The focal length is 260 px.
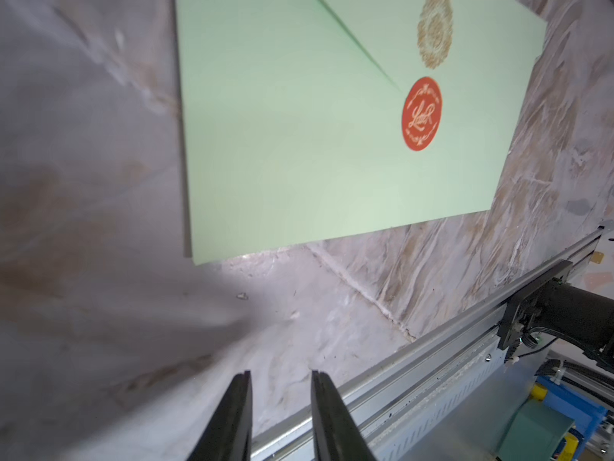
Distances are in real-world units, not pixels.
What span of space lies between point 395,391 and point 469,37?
0.726 ft

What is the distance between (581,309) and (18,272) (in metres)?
0.493

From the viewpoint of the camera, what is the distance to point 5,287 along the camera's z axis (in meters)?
0.057

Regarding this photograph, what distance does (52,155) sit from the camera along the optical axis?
2.22 inches

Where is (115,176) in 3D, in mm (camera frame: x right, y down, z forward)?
(-52, -13, 65)

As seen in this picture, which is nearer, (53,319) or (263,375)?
(53,319)

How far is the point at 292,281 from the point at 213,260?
3.8 centimetres

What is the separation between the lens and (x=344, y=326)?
0.478 ft

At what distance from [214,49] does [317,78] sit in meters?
0.037

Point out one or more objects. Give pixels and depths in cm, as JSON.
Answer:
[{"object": "aluminium rail", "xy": [436, 359], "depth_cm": 24.6}, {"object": "marble tabletop", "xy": [38, 200], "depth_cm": 5.7}, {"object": "light green envelope", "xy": [297, 140], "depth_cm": 9.6}, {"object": "red seal", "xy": [421, 113], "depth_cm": 13.3}, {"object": "gold seal", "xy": [435, 33], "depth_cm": 12.4}]

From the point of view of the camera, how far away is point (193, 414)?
101 millimetres

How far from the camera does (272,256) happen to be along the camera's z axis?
0.103m

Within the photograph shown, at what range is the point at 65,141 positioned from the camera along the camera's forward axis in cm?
5.7

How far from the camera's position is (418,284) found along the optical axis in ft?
0.599

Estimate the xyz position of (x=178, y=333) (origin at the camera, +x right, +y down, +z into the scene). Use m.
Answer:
(-0.046, 0.034, 0.087)

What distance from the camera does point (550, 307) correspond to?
353 millimetres

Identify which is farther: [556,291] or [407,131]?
[556,291]

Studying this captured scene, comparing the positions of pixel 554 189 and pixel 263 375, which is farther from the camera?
pixel 554 189
